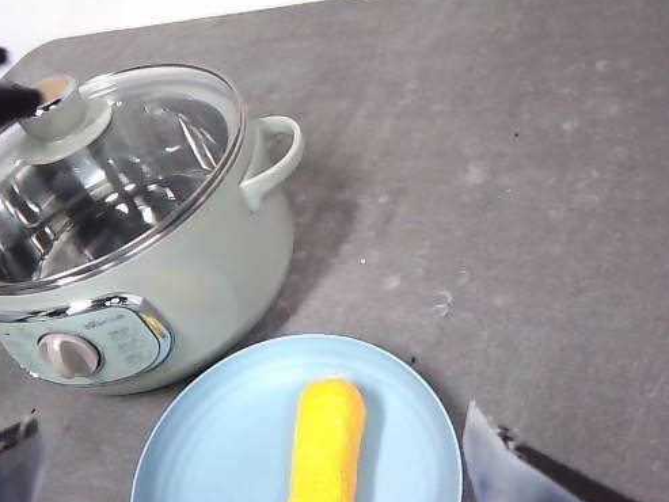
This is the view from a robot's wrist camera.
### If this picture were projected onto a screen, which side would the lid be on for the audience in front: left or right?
left

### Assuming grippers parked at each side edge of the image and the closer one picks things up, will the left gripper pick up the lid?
yes

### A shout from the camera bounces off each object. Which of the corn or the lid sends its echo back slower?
the lid

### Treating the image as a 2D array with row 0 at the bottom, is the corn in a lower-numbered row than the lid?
yes

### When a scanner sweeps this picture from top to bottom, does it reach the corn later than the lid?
yes

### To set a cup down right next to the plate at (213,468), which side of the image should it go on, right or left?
left

